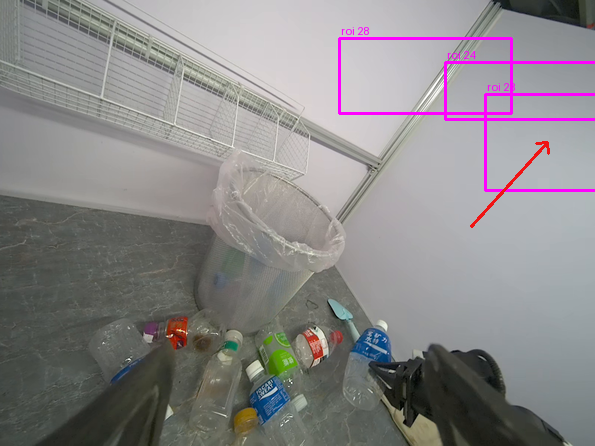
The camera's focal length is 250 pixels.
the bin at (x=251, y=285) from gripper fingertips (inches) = 15.9
